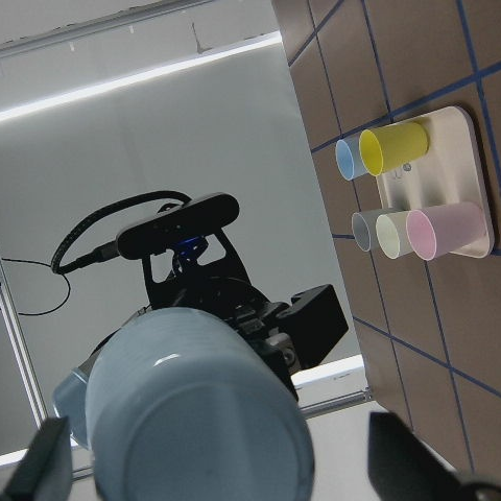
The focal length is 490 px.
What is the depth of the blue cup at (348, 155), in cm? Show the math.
Actual size ≈ 7.2 cm
Opposite edges: (345, 139), (354, 178)
Size in the image = √((354 - 345)² + (178 - 139)²) = 40 px
Distance from the camera = focal length · actual size / size in the image = 490 · 7.2 / 40 = 88.2 cm
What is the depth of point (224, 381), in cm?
15.9
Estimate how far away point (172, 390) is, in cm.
15.7
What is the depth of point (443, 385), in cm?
93.5
